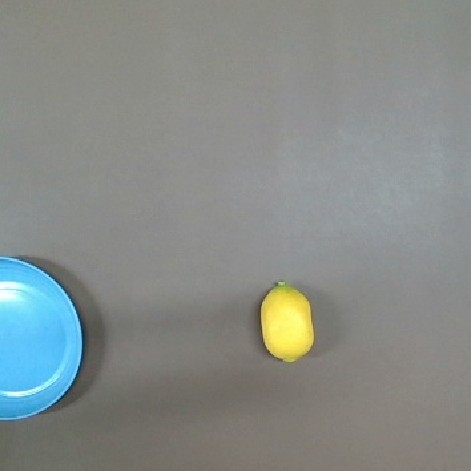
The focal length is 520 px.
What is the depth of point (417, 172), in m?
0.61
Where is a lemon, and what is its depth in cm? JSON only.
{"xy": [288, 322], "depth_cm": 57.8}
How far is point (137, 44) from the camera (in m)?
0.60
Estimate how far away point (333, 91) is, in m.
0.61
